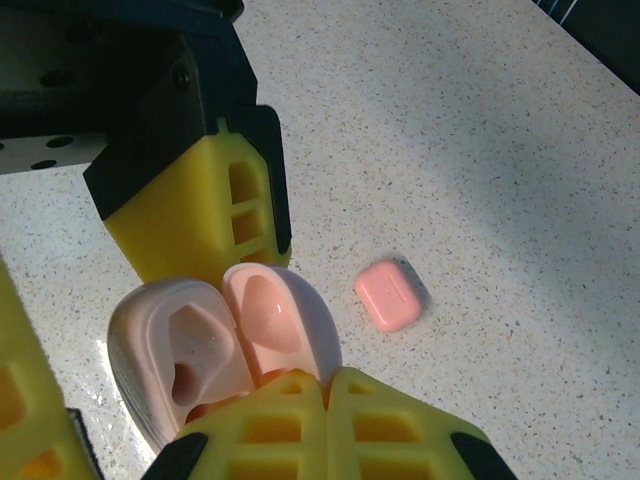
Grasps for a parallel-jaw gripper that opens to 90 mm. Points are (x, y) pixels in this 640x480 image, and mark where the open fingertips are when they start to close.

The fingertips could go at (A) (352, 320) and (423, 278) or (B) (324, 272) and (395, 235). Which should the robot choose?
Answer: A

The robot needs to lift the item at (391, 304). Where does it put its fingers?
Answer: [[353, 314], [419, 281]]

